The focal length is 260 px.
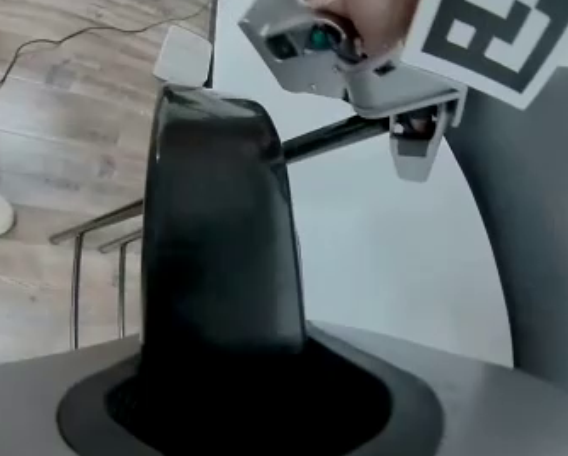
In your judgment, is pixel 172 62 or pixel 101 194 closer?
pixel 101 194

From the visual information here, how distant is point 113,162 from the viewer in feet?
2.113

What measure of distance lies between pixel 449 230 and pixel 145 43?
1.139 m

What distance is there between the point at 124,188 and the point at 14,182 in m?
0.310

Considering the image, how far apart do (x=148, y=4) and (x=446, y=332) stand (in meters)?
1.459

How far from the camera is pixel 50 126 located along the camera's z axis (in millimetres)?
513

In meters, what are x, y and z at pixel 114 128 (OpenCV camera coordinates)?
(-0.527, -0.303, 0.657)

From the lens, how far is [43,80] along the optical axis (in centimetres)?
49.3

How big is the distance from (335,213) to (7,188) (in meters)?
0.781

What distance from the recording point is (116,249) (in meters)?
0.620

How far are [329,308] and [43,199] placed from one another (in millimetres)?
722

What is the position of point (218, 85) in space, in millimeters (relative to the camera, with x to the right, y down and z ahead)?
(-233, -521, 832)

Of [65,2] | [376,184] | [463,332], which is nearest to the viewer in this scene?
[463,332]

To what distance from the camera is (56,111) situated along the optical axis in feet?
1.727

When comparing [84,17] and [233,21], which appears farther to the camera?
[233,21]

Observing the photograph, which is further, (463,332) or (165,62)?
(165,62)

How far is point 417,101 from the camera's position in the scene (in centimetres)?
11.3

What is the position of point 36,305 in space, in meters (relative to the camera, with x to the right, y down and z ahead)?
(-0.584, 0.213, 0.453)

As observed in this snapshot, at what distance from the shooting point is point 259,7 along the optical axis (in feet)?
0.399

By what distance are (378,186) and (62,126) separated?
0.824 m

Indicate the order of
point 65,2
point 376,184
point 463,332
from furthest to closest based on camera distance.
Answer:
point 65,2, point 376,184, point 463,332

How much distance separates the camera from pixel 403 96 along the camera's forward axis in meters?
0.114

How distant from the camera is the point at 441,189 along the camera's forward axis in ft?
1.098
